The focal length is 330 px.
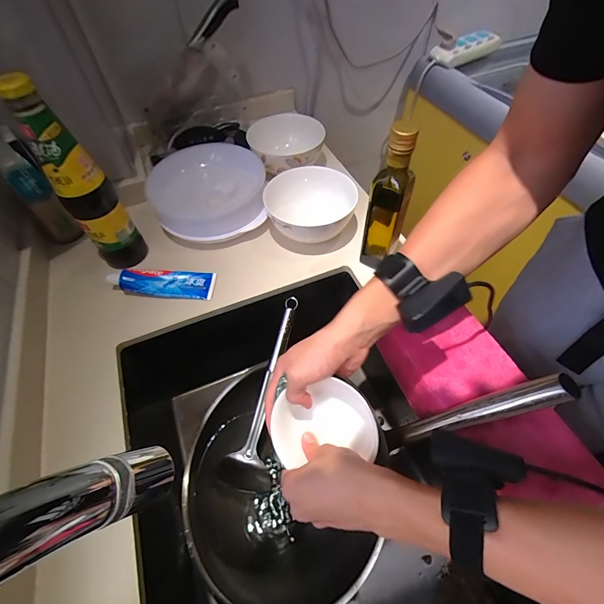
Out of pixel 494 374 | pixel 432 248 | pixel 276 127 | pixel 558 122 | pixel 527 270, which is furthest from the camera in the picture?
pixel 276 127

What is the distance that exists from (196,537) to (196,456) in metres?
0.117

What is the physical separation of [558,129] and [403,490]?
0.320 meters

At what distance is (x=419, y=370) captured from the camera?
0.435 m

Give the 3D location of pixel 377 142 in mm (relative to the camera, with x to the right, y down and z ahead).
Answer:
(242, -508, 1051)

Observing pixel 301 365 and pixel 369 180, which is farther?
pixel 369 180

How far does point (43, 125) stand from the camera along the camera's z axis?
0.387m

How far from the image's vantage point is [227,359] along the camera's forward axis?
67.2 centimetres

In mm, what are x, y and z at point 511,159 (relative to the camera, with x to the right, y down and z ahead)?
(201, -137, 318)

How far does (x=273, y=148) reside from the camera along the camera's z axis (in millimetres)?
689

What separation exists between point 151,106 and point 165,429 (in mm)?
683

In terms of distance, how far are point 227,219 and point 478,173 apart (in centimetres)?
37.0

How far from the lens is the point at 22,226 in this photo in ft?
1.836

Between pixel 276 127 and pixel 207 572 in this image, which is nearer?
pixel 207 572

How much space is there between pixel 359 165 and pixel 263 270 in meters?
0.701

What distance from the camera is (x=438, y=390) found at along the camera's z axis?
41.8cm

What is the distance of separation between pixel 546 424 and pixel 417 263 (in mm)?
260

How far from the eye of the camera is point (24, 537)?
9.6cm

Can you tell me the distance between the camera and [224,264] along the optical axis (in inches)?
22.28

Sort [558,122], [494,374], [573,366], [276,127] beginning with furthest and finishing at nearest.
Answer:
[276,127]
[573,366]
[494,374]
[558,122]

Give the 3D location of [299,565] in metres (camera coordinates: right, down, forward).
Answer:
(-0.004, 0.372, 0.466)

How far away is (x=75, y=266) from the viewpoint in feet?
1.852

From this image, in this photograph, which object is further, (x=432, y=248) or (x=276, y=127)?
(x=276, y=127)
